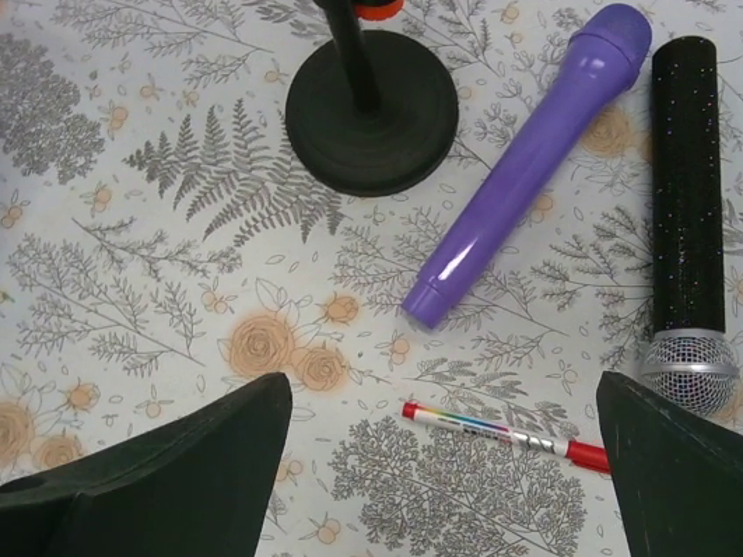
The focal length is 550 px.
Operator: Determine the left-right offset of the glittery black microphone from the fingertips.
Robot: 12.8 cm to the right
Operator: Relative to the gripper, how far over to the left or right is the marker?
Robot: 8.2 cm to the right
